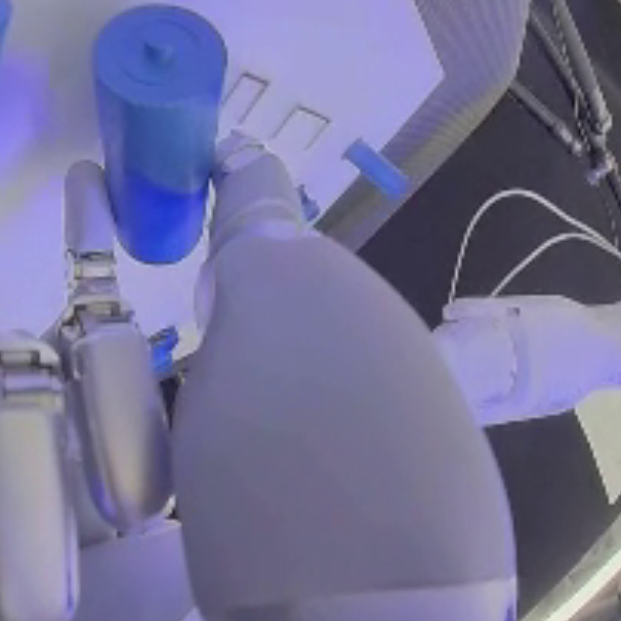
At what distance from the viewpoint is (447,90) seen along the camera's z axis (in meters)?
0.389

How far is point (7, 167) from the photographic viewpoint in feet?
0.320

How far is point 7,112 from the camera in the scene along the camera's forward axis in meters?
0.084

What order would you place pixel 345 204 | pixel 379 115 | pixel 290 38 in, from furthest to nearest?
pixel 345 204, pixel 379 115, pixel 290 38

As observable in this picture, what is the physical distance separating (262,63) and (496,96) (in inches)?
23.04

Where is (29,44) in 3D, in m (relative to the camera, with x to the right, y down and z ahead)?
(-0.066, -0.054, 0.076)

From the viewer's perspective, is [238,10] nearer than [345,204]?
Yes

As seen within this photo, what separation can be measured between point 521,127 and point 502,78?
8.91 inches

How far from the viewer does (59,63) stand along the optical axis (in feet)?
0.286

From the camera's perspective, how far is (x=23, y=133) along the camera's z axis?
9.4 centimetres

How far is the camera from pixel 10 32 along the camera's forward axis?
7.0 centimetres

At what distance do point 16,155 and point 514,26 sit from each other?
1.550ft

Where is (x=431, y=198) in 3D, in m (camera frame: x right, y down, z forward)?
(0.241, -0.169, 0.801)

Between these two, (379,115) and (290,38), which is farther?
(379,115)

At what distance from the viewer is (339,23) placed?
17.2 cm

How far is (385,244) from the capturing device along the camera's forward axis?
2.767 feet

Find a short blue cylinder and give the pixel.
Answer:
[158,121]

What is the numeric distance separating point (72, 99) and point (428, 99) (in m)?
0.340
